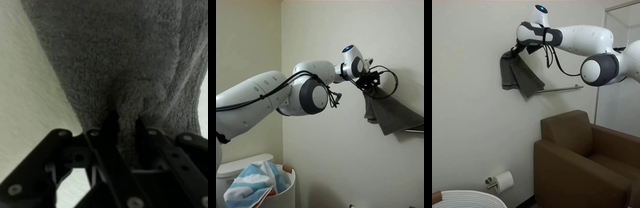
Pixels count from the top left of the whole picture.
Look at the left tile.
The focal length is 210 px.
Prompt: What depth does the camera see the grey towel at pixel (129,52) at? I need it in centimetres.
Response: 15.9 cm

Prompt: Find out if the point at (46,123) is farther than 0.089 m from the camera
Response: yes

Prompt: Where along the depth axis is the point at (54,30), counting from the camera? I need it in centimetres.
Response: 15.2 cm

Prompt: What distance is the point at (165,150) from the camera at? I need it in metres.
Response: 0.106 m

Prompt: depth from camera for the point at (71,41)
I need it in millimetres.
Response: 153 mm

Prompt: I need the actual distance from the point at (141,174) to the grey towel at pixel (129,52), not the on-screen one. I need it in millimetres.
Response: 95 mm

